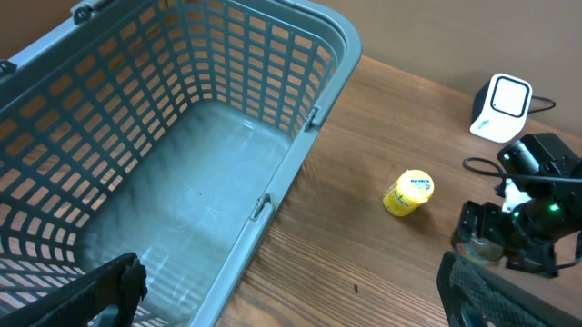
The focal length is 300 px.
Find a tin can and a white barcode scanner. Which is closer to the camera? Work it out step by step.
Tin can: pixel (409, 193), depth ~ 47.4 cm
White barcode scanner: pixel (502, 101), depth ~ 62.0 cm
Comparison: 47.4 < 62.0
Closer: tin can
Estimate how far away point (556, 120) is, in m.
0.702
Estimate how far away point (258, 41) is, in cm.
43.0
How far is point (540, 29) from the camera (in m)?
0.571
